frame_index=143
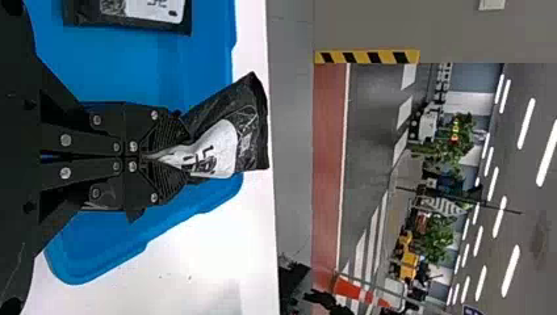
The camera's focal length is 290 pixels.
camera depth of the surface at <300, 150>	2.4 m
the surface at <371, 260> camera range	6.2 m
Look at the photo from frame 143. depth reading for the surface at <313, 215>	3.0 m
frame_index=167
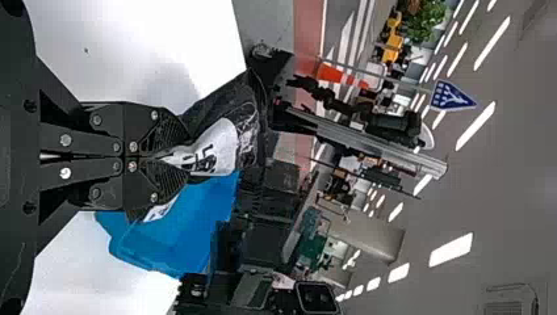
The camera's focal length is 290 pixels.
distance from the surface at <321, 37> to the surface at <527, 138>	2.8 m
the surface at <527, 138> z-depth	3.3 m
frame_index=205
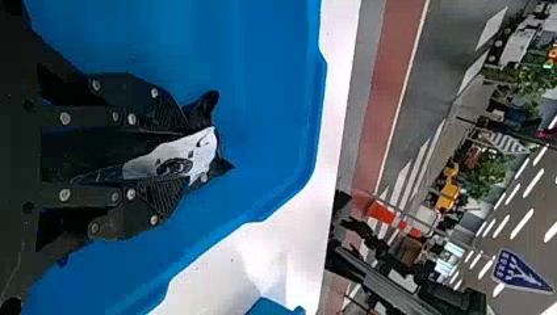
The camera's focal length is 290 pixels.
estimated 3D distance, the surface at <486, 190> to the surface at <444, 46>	8.3 m
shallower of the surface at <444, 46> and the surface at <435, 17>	The surface at <435, 17>
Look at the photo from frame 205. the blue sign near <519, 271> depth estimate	2.9 m
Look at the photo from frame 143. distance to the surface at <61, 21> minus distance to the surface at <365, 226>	-5.1 m
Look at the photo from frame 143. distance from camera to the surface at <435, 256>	10.1 m
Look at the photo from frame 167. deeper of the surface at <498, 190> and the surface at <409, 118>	The surface at <498, 190>
